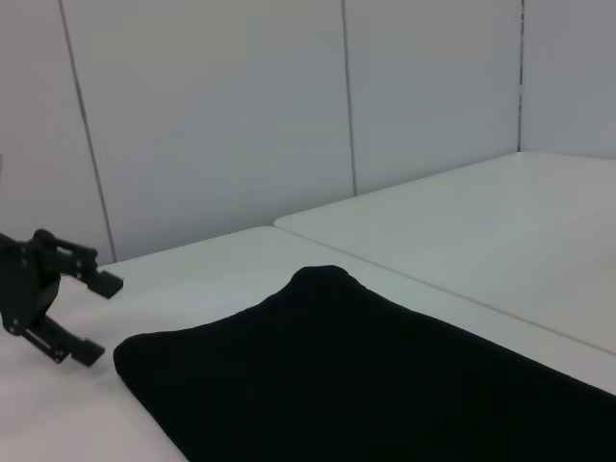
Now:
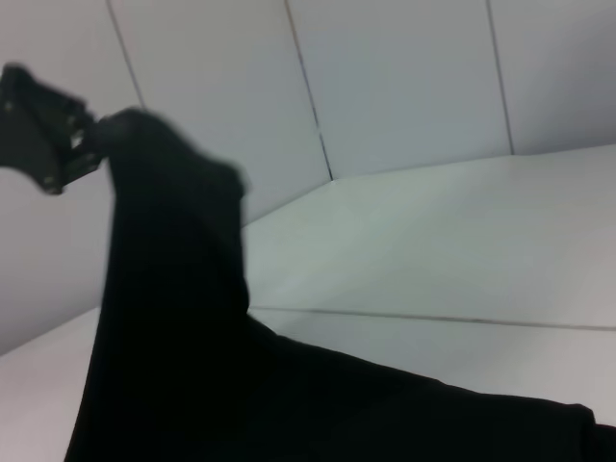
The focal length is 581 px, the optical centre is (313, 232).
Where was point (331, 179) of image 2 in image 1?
[518, 150]
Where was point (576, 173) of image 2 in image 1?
out of view
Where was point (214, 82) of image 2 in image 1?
[422, 18]
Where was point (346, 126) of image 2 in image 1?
[554, 94]
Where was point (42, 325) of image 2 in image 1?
[202, 231]
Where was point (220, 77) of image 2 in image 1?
[431, 13]
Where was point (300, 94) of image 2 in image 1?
[511, 48]
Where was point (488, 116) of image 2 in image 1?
out of view
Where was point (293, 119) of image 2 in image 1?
[495, 75]
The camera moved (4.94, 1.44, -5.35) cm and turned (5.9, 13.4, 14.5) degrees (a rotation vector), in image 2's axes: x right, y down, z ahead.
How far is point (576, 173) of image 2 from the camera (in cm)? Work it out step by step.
In image 1: out of view, so can't triangulate
Estimated depth ≈ 83.2 cm
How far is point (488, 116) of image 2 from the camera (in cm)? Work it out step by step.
In image 1: out of view, so can't triangulate
Estimated depth ≈ 104.0 cm
